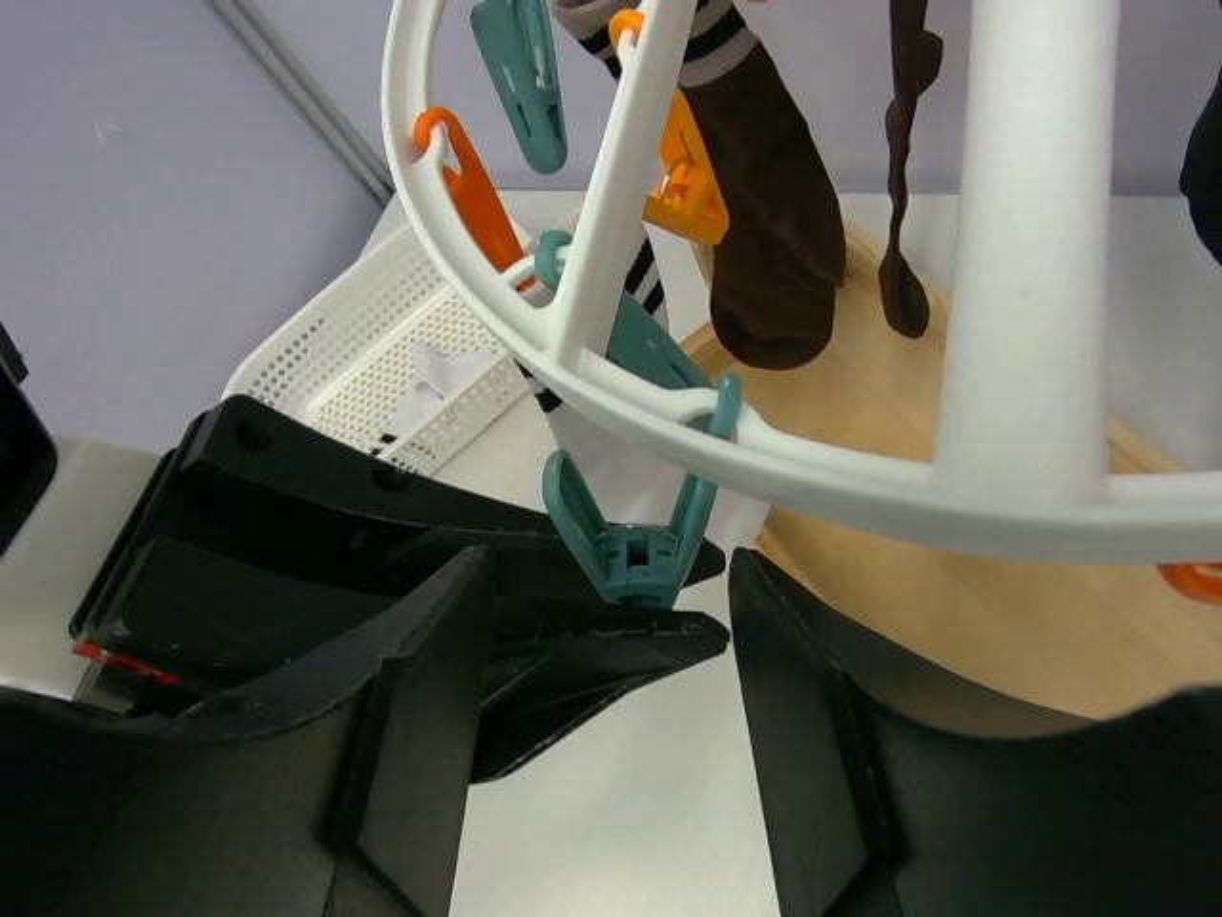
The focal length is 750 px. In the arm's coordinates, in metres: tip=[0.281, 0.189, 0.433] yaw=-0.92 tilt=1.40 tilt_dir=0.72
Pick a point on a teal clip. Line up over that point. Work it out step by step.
Teal clip: at (510, 71)
Where the gripper would land: (632, 585)
Offset right in the image ≈ -0.032 m
Offset up in the image ≈ 0.171 m
Image right, in the arm's axes = (cos(yaw), sin(yaw)) = (cos(-0.92), sin(-0.92)) = (0.606, -0.796)
Image up, in the arm's axes = (-sin(yaw), cos(yaw)) = (0.796, 0.606)
Move = offset right × image right + offset up × image up = -0.032 × (0.606, -0.796) + 0.171 × (0.796, 0.606) = (0.117, 0.129) m
New position = tip + move = (0.281, 0.189) + (0.117, 0.129) = (0.398, 0.318) m
Length of the move = √(0.117² + 0.129²) = 0.174 m
Lined up before moving (within 0.02 m)? 0.174 ≥ 0.02, so no
